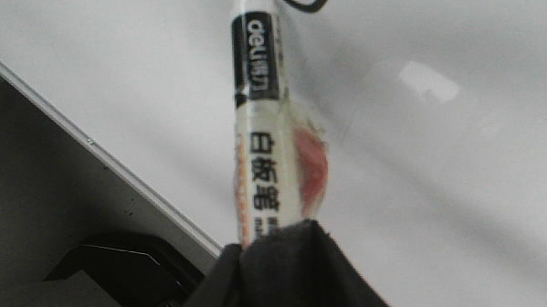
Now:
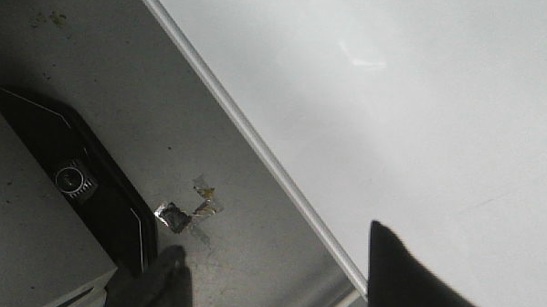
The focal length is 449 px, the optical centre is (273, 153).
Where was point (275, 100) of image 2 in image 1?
hidden
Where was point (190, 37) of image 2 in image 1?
[207, 227]
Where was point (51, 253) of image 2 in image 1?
out of view
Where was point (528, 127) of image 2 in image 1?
out of view
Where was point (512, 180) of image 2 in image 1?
out of view
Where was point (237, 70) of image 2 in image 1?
hidden
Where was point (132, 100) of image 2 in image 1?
hidden
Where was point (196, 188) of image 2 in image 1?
hidden
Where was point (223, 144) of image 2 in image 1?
hidden
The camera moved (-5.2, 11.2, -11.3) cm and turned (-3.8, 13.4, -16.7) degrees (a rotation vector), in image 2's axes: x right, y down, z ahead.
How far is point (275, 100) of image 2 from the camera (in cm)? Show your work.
In image 1: hidden, so can't triangulate
Estimated depth ≈ 38.3 cm
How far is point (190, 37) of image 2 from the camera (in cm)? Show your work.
In image 1: (207, 227)
Lens distortion: small
Without the rotation = (207, 227) rotated by (3.8, -13.4, 16.7) degrees = (80, 162)
Parallax in y = 162 - 37 = 125 px
Pixels from centre = 162 - 153 = 9 px
Depth = (focal length · move down - pixels from centre · move ahead) / parallax = (449 · 11.2 - 9 · (-11.3)) / 125 = (5028.8 - (-101.7)) / 125 = 5130.5 / 125 = 41.0 cm
